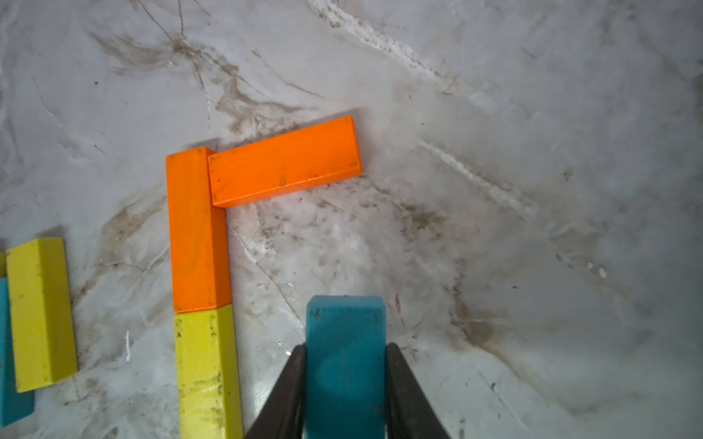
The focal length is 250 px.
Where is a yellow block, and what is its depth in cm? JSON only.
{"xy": [206, 349], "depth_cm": 13.6}
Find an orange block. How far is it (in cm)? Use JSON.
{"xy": [311, 157], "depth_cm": 13.5}
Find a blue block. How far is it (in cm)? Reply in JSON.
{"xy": [345, 339], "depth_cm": 8.8}
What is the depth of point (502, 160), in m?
0.131
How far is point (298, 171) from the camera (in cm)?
13.5
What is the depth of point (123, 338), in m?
0.163
